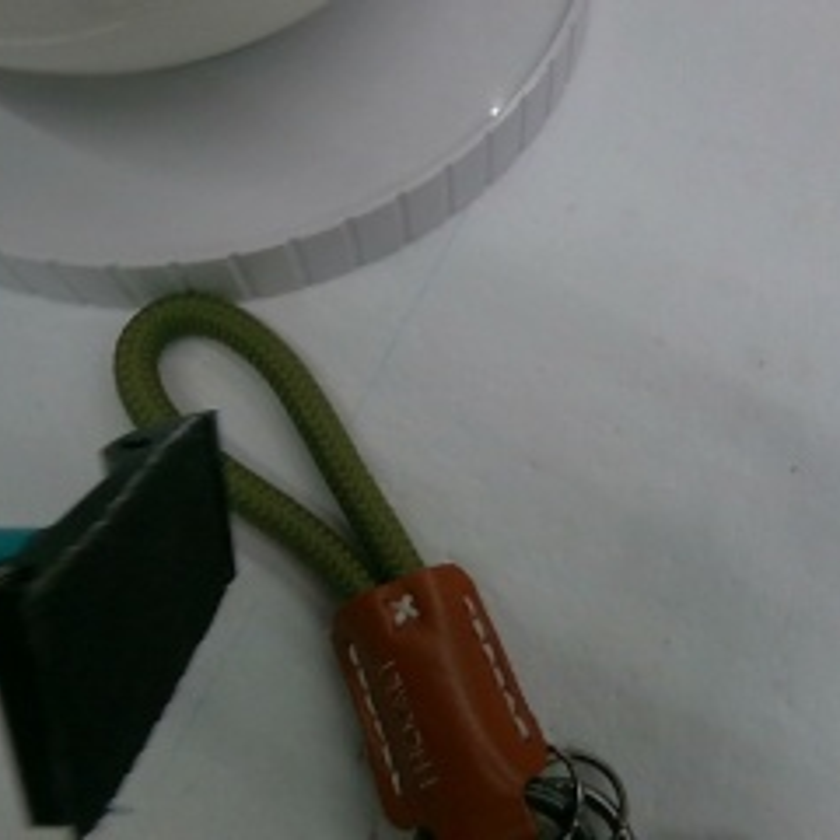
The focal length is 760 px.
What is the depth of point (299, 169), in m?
0.133
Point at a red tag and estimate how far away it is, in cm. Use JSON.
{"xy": [456, 747], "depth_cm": 10.4}
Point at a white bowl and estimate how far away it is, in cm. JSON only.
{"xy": [50, 36], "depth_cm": 10.5}
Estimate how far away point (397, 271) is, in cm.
14.2
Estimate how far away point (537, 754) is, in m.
0.107
